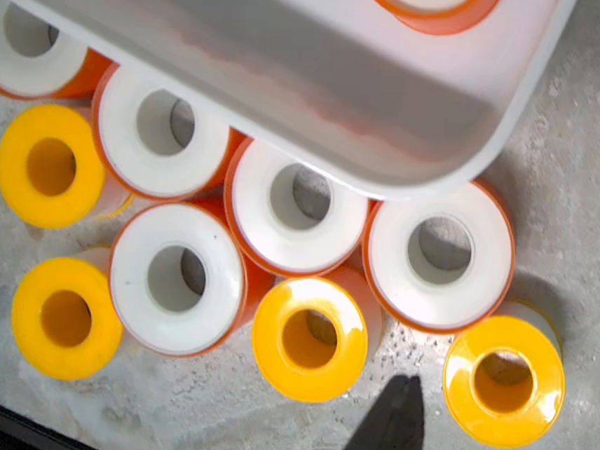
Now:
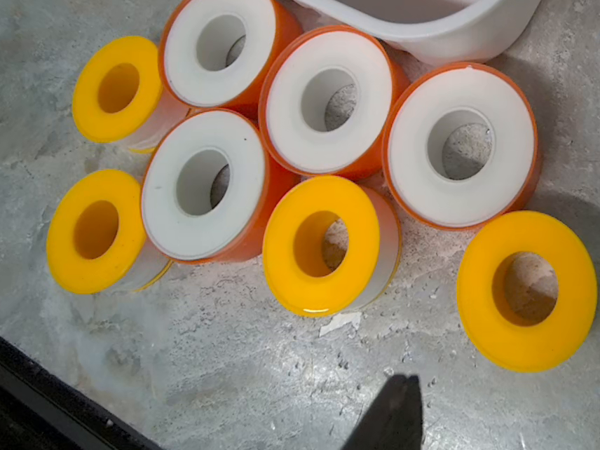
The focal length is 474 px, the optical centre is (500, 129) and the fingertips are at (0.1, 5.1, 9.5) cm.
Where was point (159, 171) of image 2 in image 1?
[125, 265]
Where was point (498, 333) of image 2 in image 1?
[479, 417]
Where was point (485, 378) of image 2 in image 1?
[468, 447]
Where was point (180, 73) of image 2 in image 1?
[124, 156]
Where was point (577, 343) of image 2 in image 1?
[547, 428]
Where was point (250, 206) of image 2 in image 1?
[232, 305]
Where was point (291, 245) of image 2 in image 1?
[279, 342]
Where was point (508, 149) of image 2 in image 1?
[487, 261]
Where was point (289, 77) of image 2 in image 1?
[253, 171]
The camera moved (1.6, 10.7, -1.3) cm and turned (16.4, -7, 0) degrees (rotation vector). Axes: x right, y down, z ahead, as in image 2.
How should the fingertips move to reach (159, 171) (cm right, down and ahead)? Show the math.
Match in image 1: (125, 265)
Lens distortion: small
With the camera's turn undone = (125, 265) rotated by (-16.4, 7, 0) degrees = (171, 409)
Shift in y = 409 - 171 = 238 px
Pixels from centre = 409 - 129 = 280 px
Depth = (focal length * move down - pixels from centre * move ahead) / shift = (474 * 10.7 - 280 * (-1.3)) / 238 = (5071.8 - (-364)) / 238 = 5435.8 / 238 = 22.8 cm
Right of the camera ~ -16.5 cm
Down from the camera ~ 1.9 cm
Offset = (right, down, depth) - fingertips = (-16.5, 1.9, 22.8) - (0.1, 5.1, 9.5) = (-16.6, -3.2, 13.3) cm
Between the fingers? no
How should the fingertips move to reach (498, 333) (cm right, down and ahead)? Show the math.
Match in image 1: (479, 417)
Lens distortion: small
With the camera's turn undone = (479, 417) rotated by (-16.4, 7, 0) degrees = (540, 651)
Shift in y = 651 - 333 = 318 px
Pixels from centre = 651 - 129 = 522 px
Depth = (focal length * move down - pixels from centre * move ahead) / shift = (474 * 10.7 - 522 * (-1.3)) / 318 = (5071.8 - (-678.6)) / 318 = 5750.4 / 318 = 18.1 cm
Right of the camera ~ -0.1 cm
Down from the camera ~ 7.3 cm
Offset = (right, down, depth) - fingertips = (-0.1, 7.3, 18.1) - (0.1, 5.1, 9.5) = (-0.2, 2.2, 8.6) cm
Between the fingers? no
